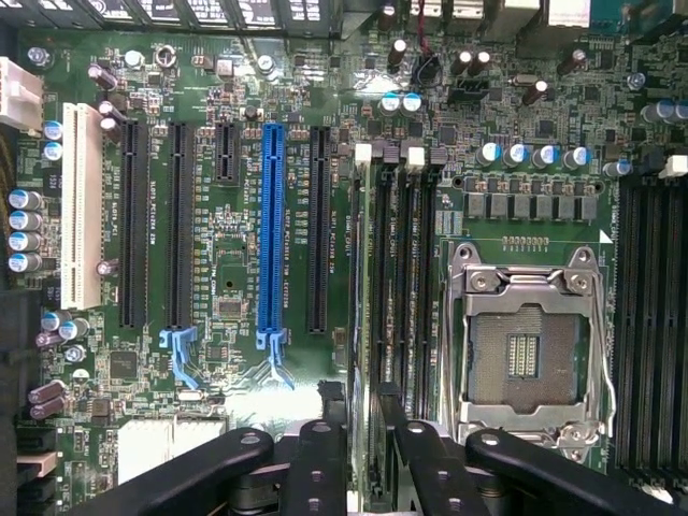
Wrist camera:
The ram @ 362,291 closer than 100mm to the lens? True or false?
False.
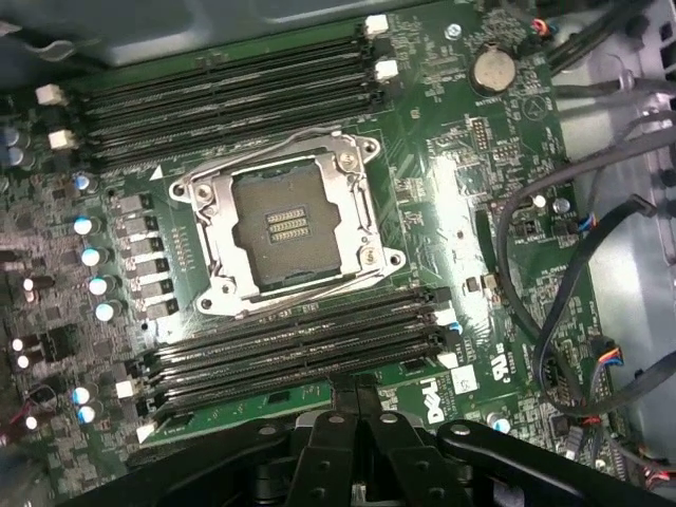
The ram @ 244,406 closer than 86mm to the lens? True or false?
False.
